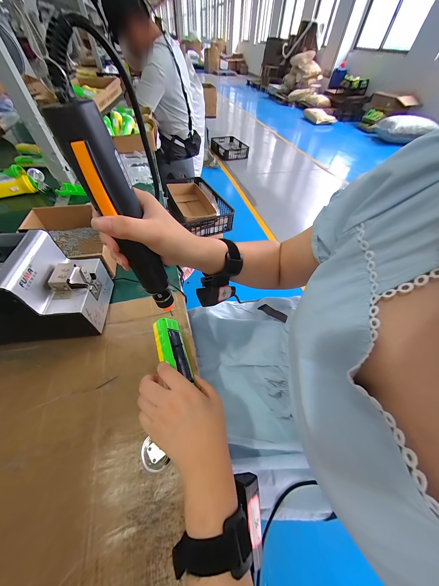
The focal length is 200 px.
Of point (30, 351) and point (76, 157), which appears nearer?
point (76, 157)

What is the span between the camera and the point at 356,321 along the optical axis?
17.9cm

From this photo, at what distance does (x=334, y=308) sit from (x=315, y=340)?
0.039 meters

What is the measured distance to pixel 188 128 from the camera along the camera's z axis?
1.286 metres

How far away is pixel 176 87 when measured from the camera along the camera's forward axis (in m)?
1.124

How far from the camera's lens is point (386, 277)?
0.560 feet

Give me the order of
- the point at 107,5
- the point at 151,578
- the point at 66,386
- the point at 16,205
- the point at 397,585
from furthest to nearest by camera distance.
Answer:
1. the point at 107,5
2. the point at 16,205
3. the point at 66,386
4. the point at 151,578
5. the point at 397,585

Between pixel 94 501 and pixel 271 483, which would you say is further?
pixel 271 483

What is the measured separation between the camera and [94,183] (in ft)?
0.526

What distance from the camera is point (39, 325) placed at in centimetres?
32.0

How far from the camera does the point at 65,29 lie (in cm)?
12.6

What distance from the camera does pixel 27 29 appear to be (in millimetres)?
1467

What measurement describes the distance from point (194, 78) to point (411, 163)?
2136 millimetres

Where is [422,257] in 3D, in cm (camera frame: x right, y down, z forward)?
(15.7, -2.7, 15.2)

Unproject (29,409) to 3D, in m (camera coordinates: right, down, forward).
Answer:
(-0.278, 0.171, 0.287)

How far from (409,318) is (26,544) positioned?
0.449 metres

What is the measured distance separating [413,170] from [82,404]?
0.466 meters

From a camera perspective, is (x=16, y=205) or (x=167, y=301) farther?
(x=16, y=205)

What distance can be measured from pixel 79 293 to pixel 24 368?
15.1cm

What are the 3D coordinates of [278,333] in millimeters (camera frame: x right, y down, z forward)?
(121, 84, 406)

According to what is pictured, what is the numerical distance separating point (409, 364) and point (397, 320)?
3.4 centimetres

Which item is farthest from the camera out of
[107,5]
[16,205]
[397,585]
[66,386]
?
[107,5]

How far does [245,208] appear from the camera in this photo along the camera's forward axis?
95.10 inches
